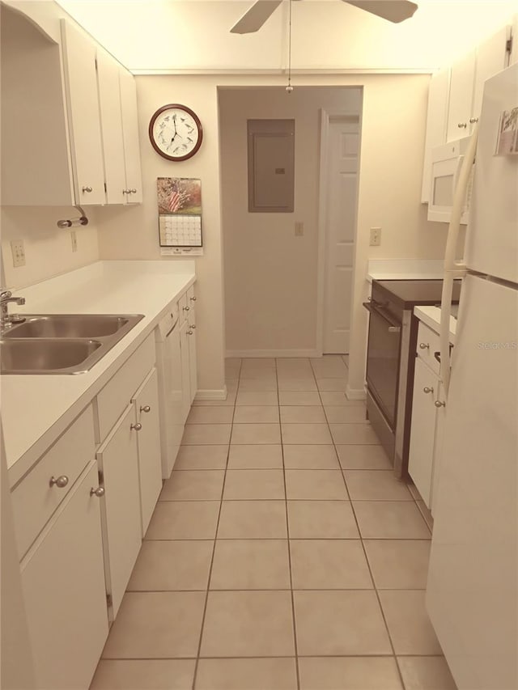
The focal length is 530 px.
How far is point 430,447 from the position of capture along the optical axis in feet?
7.41

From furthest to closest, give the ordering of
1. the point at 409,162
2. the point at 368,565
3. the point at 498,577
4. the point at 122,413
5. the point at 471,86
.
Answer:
the point at 409,162, the point at 471,86, the point at 368,565, the point at 122,413, the point at 498,577

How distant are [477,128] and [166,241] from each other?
254 cm

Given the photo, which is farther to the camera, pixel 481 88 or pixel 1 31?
pixel 481 88

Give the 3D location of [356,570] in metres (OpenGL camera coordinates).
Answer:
(0.38, -0.89, -2.10)

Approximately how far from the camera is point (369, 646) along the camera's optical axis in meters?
1.74

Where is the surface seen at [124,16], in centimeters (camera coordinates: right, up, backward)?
(-81, 198, -322)

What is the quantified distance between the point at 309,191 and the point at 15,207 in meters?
2.77

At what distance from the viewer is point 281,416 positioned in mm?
3604

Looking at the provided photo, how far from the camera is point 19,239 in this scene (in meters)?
2.43

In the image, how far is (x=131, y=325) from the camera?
211cm

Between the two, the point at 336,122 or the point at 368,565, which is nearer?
the point at 368,565

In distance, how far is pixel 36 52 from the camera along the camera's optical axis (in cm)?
214

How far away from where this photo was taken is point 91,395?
1.43m

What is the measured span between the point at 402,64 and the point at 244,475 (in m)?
2.65

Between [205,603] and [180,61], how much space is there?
3.04m

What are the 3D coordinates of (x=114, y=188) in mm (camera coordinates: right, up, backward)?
(-776, 844, -2871)

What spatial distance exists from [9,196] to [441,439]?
80.7 inches

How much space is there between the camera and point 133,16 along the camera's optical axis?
3227mm

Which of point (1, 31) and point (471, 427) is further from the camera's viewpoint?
point (1, 31)

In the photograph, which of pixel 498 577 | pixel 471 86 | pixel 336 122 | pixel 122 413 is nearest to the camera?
pixel 498 577

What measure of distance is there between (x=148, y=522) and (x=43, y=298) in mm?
1222

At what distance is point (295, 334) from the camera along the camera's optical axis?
4.92 metres
